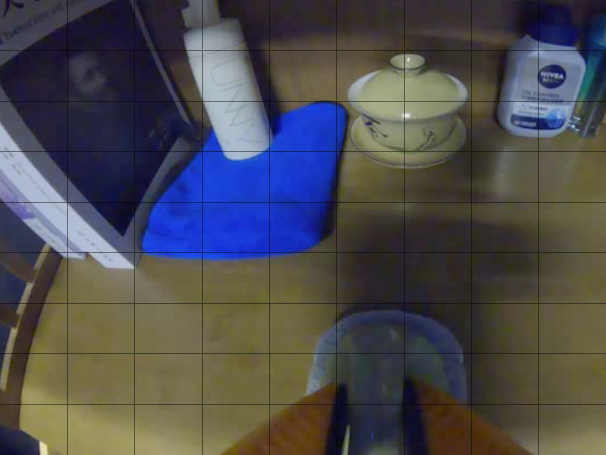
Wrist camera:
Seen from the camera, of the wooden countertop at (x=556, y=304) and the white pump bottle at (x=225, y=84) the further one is the white pump bottle.
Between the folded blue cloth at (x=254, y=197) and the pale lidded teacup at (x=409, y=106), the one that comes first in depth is the pale lidded teacup.
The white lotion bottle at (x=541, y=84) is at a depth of 223 mm.
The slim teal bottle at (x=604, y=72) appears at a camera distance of 206 mm.
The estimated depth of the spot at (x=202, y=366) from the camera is 216 mm.
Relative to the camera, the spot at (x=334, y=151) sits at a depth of 298 mm.
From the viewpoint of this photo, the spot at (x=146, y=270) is 278 mm away.
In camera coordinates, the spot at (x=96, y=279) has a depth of 287 mm.
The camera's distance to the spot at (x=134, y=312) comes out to 255 mm.
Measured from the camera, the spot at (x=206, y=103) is 281 mm away.
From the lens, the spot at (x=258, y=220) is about 256 mm away.
